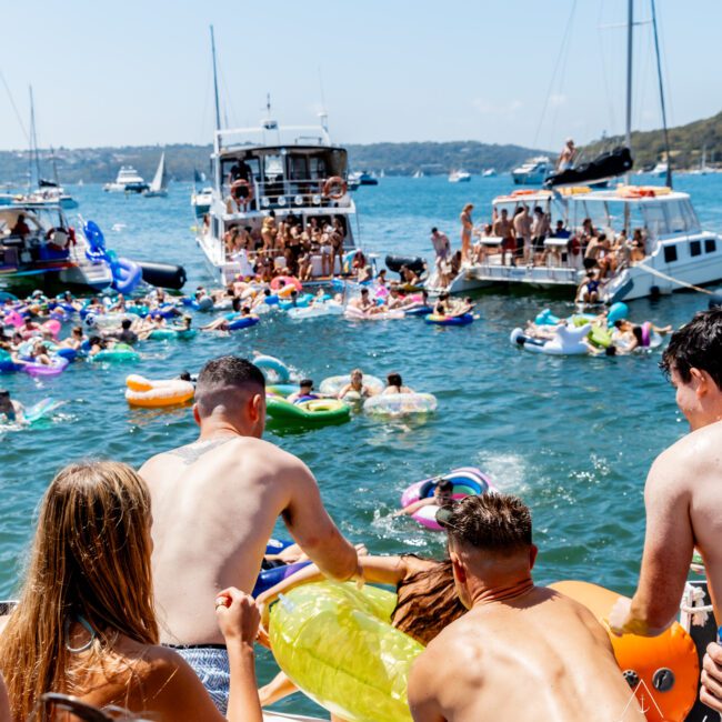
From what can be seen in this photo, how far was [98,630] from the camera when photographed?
243 centimetres

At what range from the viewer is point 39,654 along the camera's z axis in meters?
2.43

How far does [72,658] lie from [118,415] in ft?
42.4

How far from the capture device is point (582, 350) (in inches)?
719

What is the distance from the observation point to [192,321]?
2359cm

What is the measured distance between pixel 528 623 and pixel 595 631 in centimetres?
23

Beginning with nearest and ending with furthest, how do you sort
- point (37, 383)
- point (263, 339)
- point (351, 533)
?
point (351, 533)
point (37, 383)
point (263, 339)

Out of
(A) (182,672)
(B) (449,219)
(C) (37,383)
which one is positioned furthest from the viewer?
(B) (449,219)

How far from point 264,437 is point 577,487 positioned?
4962mm

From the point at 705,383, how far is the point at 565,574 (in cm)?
567

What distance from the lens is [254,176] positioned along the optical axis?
30.1 metres

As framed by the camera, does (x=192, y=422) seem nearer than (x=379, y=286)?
Yes

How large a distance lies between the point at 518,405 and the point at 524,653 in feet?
41.0

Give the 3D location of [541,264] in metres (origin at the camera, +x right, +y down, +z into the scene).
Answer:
(5.14, -2.74, 25.25)

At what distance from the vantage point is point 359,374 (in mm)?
15047

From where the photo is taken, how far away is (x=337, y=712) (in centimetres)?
387

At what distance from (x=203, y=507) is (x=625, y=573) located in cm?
610

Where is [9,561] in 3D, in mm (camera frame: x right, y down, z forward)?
(-3655, 2084, 9211)

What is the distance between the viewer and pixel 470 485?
9.52m

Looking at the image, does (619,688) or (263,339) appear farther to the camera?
(263,339)

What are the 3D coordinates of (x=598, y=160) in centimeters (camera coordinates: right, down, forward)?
(686, -580, 2562)

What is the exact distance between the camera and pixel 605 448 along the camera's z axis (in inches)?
491

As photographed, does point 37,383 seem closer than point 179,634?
No
